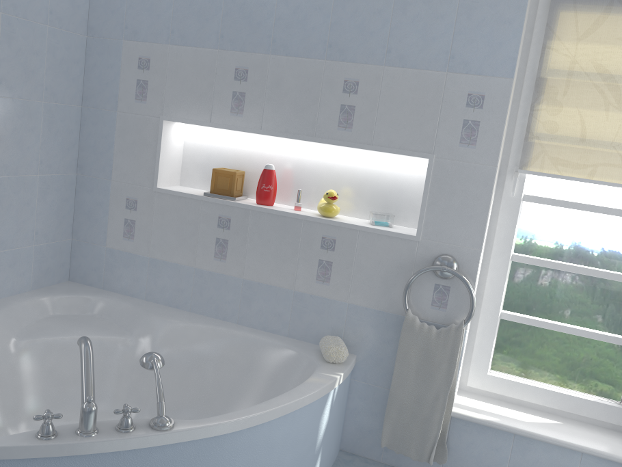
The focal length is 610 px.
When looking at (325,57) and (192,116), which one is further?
(192,116)

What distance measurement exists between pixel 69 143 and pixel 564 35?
2.26 metres

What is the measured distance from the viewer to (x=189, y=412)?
2.65 meters

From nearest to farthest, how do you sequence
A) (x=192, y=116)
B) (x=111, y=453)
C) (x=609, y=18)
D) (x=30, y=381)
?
(x=111, y=453) < (x=609, y=18) < (x=30, y=381) < (x=192, y=116)

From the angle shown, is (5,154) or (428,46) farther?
(5,154)

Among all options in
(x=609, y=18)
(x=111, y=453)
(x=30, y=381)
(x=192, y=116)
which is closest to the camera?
(x=111, y=453)

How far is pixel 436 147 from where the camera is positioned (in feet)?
7.91

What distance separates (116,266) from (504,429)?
1.93m

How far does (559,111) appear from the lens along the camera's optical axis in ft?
7.89

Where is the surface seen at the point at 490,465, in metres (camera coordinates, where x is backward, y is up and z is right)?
(-2.49, -0.95, 0.73)

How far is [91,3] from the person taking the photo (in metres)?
2.88

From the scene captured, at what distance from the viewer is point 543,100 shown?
7.94 feet

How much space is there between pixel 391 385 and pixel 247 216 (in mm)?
964

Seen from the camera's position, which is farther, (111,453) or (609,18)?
(609,18)

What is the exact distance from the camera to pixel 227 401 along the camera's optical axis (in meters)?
2.65

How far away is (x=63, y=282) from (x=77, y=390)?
67cm

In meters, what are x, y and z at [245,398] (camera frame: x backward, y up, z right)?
(-2.64, -0.72, -0.28)

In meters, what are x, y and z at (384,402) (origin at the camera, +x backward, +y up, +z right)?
(-2.61, -0.73, 0.32)

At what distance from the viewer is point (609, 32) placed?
7.58 ft

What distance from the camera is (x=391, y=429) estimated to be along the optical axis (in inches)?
100

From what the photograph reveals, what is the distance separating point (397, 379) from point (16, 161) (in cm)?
189

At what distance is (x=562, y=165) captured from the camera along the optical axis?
242cm

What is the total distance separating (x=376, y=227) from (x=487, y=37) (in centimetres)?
86
